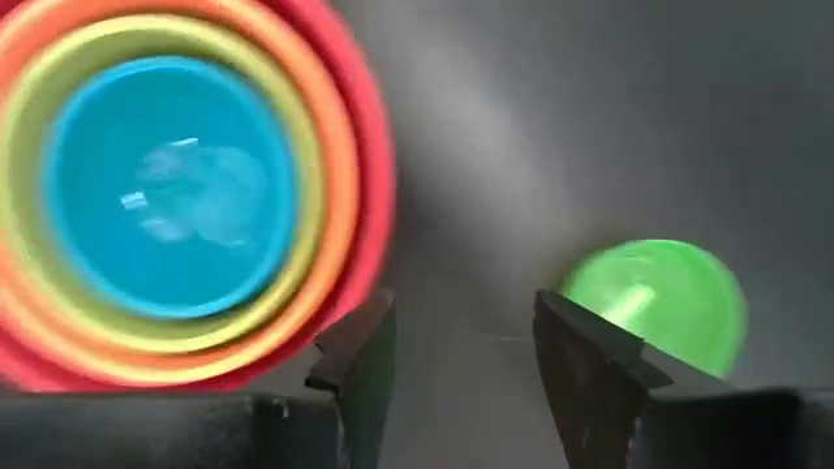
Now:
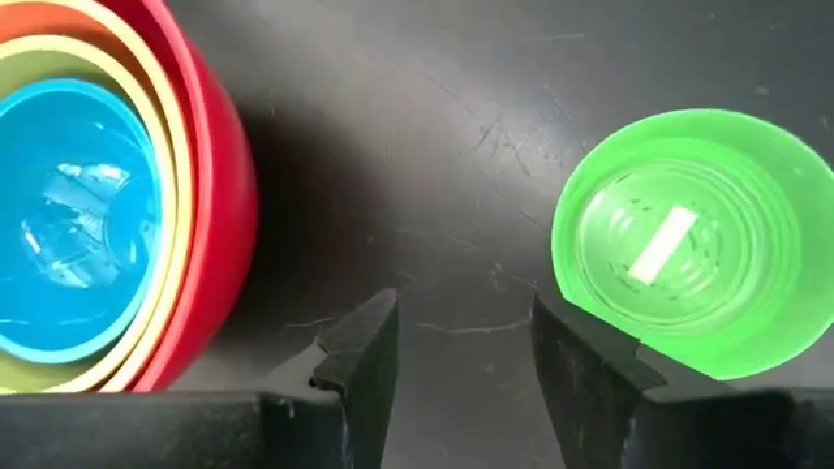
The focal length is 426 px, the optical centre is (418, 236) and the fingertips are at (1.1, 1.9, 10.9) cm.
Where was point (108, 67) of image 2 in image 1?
[240, 52]
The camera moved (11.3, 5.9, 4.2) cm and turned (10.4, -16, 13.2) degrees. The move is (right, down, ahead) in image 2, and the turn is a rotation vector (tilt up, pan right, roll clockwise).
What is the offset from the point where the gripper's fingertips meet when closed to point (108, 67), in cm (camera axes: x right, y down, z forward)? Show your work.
In image 1: (240, 52)
Lens distortion: small
Corrected for the turn = (240, 52) rotated by (-10.4, 16, -13.2) degrees = (349, 174)
Parallax in x = 349 - 108 = 241 px
Pixels from centre = 349 - 418 = -69 px
Depth = (focal length * move right - pixels from centre * move ahead) / parallax = (426 * 11.3 - (-69) * 4.2) / 241 = (4813.8 - (-289.8)) / 241 = 5103.6 / 241 = 21.2 cm
Right of the camera ~ -15.7 cm
Down from the camera ~ -8.6 cm
From the fingertips = (right, down, depth) - fingertips = (-15.7, -8.6, 21.2) - (1.1, 1.9, 10.9) = (-16.8, -10.5, 10.3) cm
Would the fingertips close on that exact spot? no
